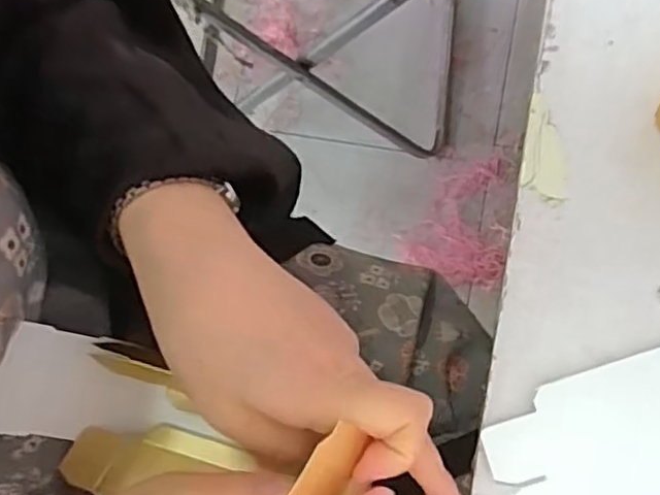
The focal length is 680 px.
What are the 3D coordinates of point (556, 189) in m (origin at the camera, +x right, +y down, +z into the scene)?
(0.115, -0.030, 0.335)

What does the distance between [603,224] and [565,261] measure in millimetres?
28

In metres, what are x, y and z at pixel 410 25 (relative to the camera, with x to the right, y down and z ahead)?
(0.153, -0.397, 1.269)

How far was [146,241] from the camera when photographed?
0.896ft

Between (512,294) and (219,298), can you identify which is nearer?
(219,298)

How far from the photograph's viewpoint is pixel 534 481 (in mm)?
287

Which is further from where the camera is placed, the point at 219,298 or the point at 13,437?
the point at 13,437

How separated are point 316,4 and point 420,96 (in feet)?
0.937

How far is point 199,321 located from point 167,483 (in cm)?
6.5

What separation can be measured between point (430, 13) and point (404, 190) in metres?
0.343

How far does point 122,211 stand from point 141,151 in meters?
0.027

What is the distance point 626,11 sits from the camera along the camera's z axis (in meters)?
0.365

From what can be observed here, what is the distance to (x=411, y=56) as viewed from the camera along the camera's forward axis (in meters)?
1.257

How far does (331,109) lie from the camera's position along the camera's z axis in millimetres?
1208

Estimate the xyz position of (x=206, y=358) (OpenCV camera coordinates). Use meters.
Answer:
(-0.044, 0.042, 0.257)

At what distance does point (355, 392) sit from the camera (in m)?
0.252

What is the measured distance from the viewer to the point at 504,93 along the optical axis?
1.243 metres

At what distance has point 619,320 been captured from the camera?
1.009ft

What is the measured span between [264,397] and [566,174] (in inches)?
7.51

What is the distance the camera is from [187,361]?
10.23 inches
